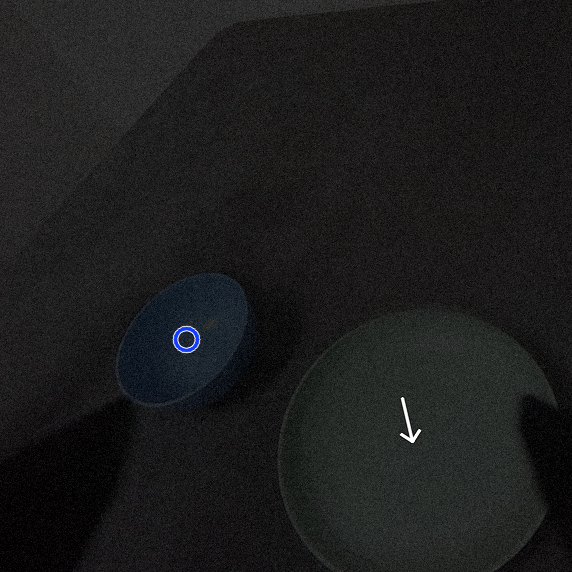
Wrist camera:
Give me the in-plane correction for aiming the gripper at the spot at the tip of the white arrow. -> Right: 6.2 centimetres; down: 17.5 centimetres.
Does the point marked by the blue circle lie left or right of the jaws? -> Left.
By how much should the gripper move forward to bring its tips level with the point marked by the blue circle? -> Approx. 37.1 centimetres.
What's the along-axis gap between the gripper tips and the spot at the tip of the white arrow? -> Approx. 21.6 centimetres.
